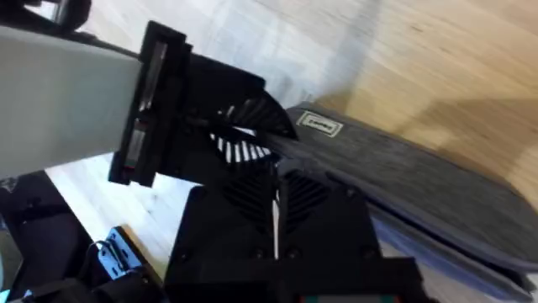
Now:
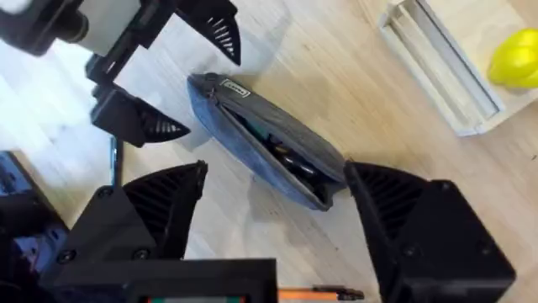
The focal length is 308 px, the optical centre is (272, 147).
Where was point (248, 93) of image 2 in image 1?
[339, 126]
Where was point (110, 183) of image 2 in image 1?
hidden
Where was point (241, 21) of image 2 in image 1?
[310, 23]
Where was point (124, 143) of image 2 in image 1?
hidden
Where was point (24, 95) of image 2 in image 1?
hidden
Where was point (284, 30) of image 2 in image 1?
[375, 15]
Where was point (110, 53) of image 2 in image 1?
[125, 147]
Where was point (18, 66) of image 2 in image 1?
hidden
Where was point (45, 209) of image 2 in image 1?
[156, 286]
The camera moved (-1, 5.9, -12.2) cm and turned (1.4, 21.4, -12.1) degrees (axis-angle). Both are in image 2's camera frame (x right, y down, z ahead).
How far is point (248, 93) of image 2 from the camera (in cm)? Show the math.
Same point in image 1: (339, 126)
Lens distortion: small
Without the rotation = (339, 126) rotated by (-1.4, -21.4, 12.1) degrees = (225, 136)
Disparity in y = 136 - 93 = 43 px
Pixels from centre = 136 - 147 = -11 px
Depth = (focal length * move down - pixels from centre * move ahead) / disparity = (308 * 5.9 - (-11) * (-12.2)) / 43 = (1817.2 - 134.2) / 43 = 1683 / 43 = 39.1 cm
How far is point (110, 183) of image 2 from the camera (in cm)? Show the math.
Same point in image 1: hidden, so can't triangulate
Depth by eye: about 45.4 cm
